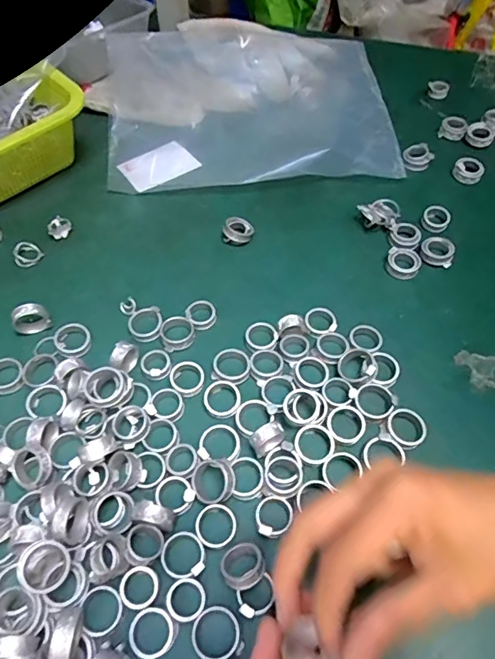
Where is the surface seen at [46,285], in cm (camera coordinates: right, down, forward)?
(-17.3, -3.8, 41.2)

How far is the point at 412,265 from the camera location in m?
0.414

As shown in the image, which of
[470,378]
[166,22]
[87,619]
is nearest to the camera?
[87,619]

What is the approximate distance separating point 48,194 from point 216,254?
0.619ft

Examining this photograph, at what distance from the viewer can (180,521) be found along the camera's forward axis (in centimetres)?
30.1

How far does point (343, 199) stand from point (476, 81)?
28.7 centimetres

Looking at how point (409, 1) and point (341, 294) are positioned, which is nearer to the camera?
point (341, 294)

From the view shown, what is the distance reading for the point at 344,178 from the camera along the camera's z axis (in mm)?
477

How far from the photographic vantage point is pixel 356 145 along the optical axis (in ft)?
1.616

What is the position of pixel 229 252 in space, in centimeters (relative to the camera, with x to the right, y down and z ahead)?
(-1.6, -7.0, 43.7)

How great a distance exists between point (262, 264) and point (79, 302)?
0.162 metres

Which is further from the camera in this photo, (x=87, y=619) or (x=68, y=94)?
(x=68, y=94)

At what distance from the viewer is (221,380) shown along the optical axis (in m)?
0.351

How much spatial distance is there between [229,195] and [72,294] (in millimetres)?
178

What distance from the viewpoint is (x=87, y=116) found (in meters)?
0.532

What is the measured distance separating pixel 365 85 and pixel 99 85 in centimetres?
30.1

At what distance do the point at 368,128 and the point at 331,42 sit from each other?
0.160 m

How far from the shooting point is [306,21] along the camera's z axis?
55.07 inches

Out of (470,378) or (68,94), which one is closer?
(470,378)

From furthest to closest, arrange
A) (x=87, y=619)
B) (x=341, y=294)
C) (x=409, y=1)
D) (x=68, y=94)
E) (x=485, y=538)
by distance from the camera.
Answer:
(x=409, y=1) → (x=68, y=94) → (x=341, y=294) → (x=87, y=619) → (x=485, y=538)

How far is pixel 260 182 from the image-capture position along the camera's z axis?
1.558 ft

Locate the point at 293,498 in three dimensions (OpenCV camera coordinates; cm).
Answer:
(2.9, 10.7, 30.2)

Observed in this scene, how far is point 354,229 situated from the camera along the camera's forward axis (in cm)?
44.4
